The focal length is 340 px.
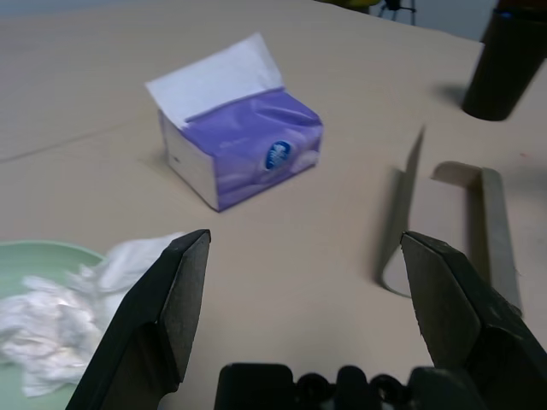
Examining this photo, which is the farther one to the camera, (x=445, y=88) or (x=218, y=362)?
(x=445, y=88)

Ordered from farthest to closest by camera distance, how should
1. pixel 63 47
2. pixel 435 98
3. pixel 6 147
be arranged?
pixel 63 47
pixel 435 98
pixel 6 147

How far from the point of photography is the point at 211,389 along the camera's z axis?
180 millimetres

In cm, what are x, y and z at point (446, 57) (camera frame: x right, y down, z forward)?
(30.8, -27.0, 59.9)

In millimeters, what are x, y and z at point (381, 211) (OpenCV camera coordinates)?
(92, 3, 291)

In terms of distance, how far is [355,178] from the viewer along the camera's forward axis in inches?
12.80

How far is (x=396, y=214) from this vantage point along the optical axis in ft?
0.936

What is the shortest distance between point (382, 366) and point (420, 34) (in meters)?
0.733

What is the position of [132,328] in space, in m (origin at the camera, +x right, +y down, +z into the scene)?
(-0.031, 0.026, 0.072)

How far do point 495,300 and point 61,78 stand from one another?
1.924 ft

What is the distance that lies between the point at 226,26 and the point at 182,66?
0.241 metres

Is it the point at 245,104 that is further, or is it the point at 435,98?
the point at 435,98

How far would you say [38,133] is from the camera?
0.370 metres

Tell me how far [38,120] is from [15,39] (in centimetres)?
35.8

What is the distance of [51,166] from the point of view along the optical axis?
32.5cm

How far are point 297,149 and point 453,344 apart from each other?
0.231 metres

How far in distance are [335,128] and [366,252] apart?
7.42 inches

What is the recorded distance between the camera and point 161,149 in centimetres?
35.2

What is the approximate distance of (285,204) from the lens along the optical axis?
0.960ft

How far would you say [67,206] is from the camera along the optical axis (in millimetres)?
284

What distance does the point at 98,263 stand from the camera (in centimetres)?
20.3

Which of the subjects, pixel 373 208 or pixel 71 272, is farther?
pixel 373 208

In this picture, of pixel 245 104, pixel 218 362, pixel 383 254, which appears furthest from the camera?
pixel 245 104
